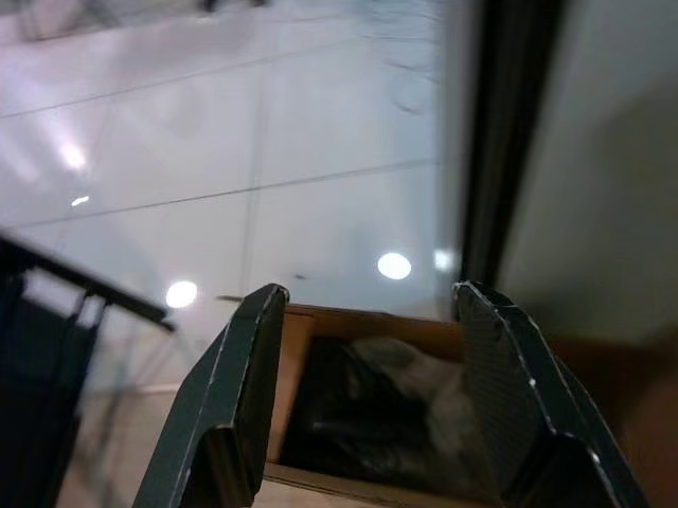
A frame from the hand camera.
Between point (252, 370) and point (285, 167), the lens is nearest to point (252, 370).
Between point (198, 389) and point (577, 88), the one more in the foreground is point (198, 389).
The 3D distance between point (512, 187) and point (251, 406) comes to 0.236 m.
Relative to the camera, point (512, 187) sits at a depth of 0.265 m.
In this image, the depth of point (251, 406) is roughly 0.073 m.
In camera coordinates, point (295, 169) has a depth of 1.009 m.
